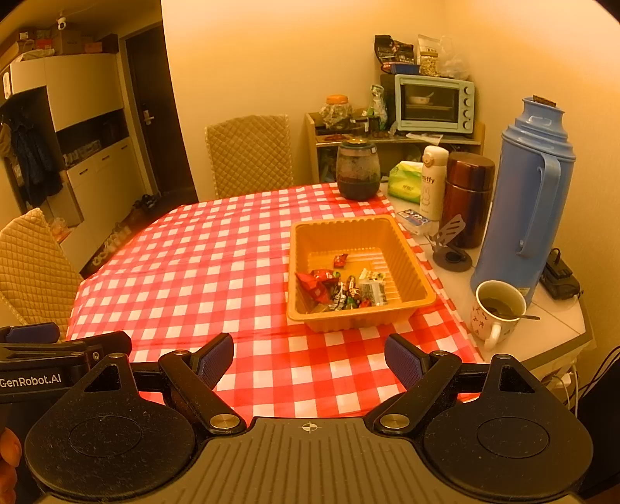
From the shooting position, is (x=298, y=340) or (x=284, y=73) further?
(x=284, y=73)

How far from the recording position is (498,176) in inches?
14.64

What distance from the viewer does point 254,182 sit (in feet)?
4.765

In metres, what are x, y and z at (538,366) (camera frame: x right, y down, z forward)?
(0.361, 0.155, 0.329)

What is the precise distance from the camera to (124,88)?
2.298m

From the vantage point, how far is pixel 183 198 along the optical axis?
3022 millimetres

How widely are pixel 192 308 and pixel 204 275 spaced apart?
9.7 cm

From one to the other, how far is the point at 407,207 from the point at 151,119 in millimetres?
3242

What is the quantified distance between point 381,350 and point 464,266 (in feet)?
0.922

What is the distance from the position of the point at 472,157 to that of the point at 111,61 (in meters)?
3.537

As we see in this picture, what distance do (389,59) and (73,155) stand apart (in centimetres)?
271.8

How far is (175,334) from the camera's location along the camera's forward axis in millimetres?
465

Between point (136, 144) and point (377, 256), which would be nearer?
point (377, 256)

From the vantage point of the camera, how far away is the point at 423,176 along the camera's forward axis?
647 millimetres

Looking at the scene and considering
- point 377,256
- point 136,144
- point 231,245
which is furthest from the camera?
point 136,144

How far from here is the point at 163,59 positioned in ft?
7.494

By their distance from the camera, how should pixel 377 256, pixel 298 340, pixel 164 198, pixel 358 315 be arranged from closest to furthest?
pixel 358 315, pixel 298 340, pixel 377 256, pixel 164 198

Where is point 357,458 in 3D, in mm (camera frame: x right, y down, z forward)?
(9, 36, 45)

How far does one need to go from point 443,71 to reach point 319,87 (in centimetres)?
68.5

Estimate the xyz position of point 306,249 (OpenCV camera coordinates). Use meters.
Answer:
(-0.004, -0.037, 0.606)

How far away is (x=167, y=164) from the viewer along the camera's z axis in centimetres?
302.8

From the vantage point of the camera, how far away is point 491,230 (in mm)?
416

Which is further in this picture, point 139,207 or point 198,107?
point 139,207
